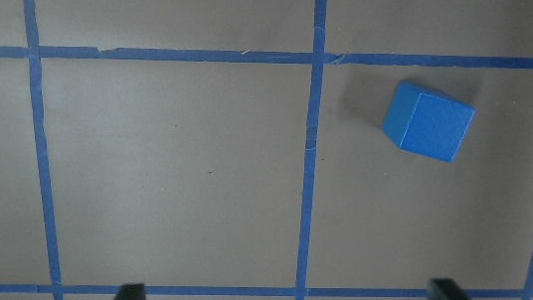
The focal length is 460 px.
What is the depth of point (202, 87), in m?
0.409
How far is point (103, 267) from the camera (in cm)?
46.0
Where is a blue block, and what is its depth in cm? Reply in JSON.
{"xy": [428, 122], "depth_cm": 36.8}
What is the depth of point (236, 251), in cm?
45.7
